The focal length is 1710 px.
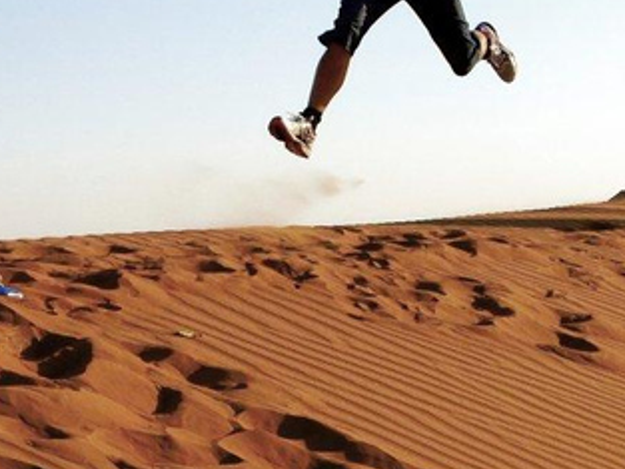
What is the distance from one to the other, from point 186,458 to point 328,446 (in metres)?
0.55

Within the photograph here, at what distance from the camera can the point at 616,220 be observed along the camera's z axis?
1170 centimetres

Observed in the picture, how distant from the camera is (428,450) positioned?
5.64m

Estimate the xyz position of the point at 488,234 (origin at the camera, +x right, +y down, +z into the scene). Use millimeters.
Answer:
(1072, 0, 10430)

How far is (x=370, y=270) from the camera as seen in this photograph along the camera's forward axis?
28.1ft

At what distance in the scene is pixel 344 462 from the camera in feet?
17.2

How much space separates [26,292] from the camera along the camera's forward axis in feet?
23.4

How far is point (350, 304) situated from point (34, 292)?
144 centimetres

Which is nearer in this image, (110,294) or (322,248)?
(110,294)

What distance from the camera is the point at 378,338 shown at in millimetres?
7124

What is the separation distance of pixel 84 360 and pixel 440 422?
125cm

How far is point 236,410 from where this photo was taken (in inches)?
221

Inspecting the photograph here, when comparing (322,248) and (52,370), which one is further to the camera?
(322,248)

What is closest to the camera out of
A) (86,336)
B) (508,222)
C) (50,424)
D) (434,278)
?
(50,424)

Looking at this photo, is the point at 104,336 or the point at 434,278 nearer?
the point at 104,336

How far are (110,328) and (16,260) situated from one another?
6.92ft

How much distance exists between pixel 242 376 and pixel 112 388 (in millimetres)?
594

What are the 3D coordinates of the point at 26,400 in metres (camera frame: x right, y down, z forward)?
(-0.88, 0.51, 5.34)

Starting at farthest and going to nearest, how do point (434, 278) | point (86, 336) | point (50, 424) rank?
point (434, 278) > point (86, 336) > point (50, 424)

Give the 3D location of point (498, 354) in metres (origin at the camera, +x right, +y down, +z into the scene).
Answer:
(0.77, 0.49, 7.07)

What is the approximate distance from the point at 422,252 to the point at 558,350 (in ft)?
6.73

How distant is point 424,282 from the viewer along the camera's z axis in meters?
8.37

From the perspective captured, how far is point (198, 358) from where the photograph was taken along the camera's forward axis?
624 centimetres
